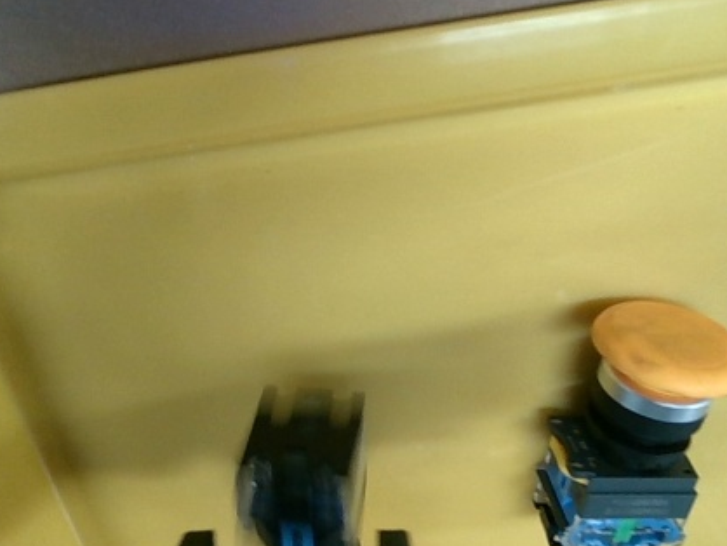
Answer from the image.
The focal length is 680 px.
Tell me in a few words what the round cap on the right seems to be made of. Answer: Orange plastic
Distance of point x=477, y=167 from the lens? Use a full sentence. Answer: The distance between the lens and point x=477, y=167 is 17.3 cm.
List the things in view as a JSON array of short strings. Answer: ["yellow tray", "push button with an orange cap", "blurry black object", "gripper fingertips"]
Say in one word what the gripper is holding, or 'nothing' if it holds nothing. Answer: Nothing
I want the one farther from the camera, point x=284, y=199 or point x=468, y=473. Use a full sentence. Answer: As for point x=284, y=199 and point x=468, y=473, the farther away is point x=468, y=473.
I need to know if the button located at x=301, y=531 is closer than 9 cm to the camera. Return a boolean. Answer: false
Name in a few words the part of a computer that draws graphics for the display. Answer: The graphics card (GPU)
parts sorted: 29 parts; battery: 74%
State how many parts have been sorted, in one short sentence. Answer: 29 parts have been sorted.
